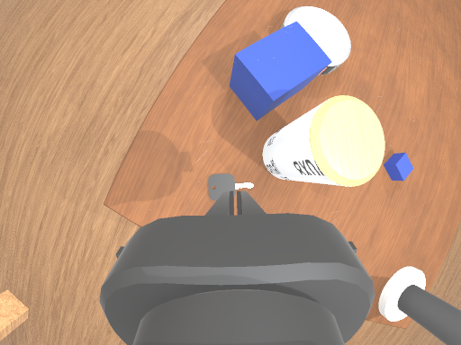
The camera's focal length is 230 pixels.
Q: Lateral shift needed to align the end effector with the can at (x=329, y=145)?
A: right by 4.9 centimeters
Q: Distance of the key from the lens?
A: roughly 24.2 centimeters
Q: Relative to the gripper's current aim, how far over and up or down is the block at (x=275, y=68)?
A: right by 3.3 centimeters, up by 7.7 centimeters
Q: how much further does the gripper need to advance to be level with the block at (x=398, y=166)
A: roughly 10.2 centimeters
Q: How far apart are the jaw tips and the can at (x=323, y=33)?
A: roughly 21.5 centimeters
